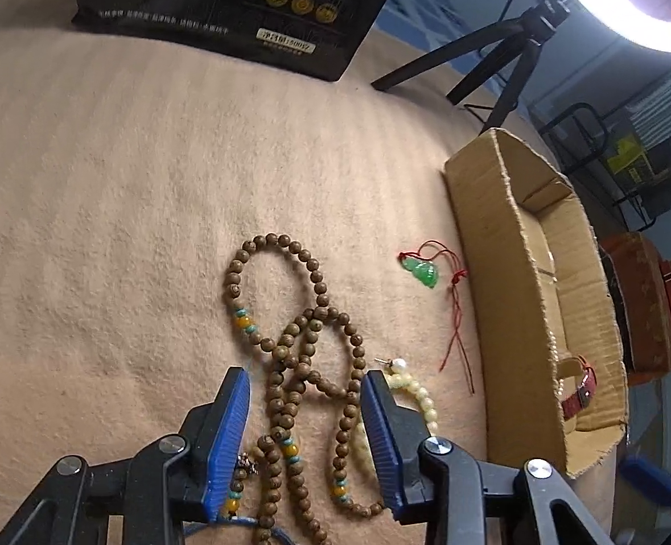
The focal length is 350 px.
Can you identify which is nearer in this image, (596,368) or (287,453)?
(287,453)

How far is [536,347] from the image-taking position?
0.601ft

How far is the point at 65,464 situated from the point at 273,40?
28.7 centimetres

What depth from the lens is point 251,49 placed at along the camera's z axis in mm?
231

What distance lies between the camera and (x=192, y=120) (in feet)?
0.622

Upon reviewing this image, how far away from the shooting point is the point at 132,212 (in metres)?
0.152

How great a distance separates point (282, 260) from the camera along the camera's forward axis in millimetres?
184

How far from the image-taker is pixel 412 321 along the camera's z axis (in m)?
0.213

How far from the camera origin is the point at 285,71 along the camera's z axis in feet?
0.821

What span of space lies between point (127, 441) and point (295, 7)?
294 mm

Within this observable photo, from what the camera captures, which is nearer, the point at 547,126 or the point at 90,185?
the point at 90,185

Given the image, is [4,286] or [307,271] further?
[307,271]

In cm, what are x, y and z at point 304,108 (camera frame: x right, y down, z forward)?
(-2.1, -12.3, 24.1)

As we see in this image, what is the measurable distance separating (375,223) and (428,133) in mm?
149

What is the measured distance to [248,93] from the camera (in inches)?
8.67

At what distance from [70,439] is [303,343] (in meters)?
0.121

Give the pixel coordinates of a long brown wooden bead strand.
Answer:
(295, 385)

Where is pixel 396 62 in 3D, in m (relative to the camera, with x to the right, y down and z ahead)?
(0.075, -0.240, 0.348)
